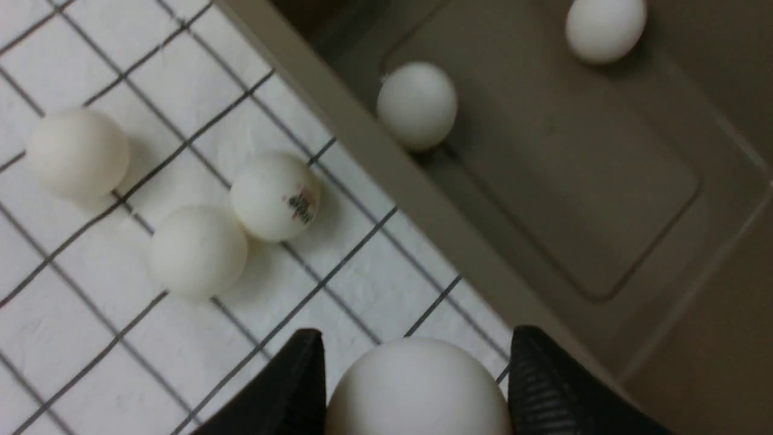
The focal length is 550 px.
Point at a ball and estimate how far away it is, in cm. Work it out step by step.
Pixel: (417, 104)
Endpoints: (391, 73), (447, 135)
Size in the image = sqrt((447 - 391)**2 + (135 - 73)**2) = 84 px
True size ~ 4.0 cm
Depth = focal length * true size / size in the image = 550 * 4.0 / 84 = 26.2 cm
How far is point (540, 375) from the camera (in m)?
0.094
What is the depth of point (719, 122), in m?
0.319
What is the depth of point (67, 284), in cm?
25.1
